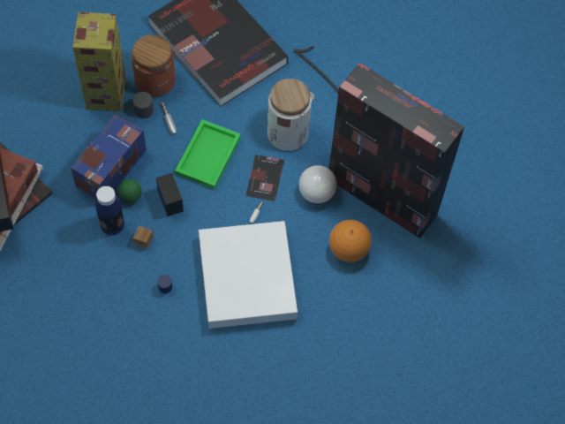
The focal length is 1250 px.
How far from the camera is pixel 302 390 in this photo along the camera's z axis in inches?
81.23

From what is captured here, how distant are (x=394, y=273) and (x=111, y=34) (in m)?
0.637

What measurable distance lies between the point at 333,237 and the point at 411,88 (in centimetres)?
37.4

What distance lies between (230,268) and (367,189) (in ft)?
0.910

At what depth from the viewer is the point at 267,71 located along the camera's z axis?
2.325 m

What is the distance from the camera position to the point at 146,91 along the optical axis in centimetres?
229.2

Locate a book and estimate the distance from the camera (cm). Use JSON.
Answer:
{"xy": [219, 45], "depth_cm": 233.4}

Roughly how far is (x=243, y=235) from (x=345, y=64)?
42.3 centimetres

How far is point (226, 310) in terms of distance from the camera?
2.090 metres

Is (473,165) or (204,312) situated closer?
(204,312)

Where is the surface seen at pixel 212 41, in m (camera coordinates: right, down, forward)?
(-0.132, -0.321, 2.338)

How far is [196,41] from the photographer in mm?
2337

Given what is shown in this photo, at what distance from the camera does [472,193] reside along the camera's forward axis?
2239 millimetres

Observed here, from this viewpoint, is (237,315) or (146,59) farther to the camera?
(146,59)

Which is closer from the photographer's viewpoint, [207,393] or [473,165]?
[207,393]

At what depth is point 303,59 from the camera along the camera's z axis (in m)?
2.358

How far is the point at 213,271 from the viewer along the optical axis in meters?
2.121

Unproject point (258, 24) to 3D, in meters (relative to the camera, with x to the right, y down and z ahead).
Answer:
(-0.046, -0.355, 2.358)
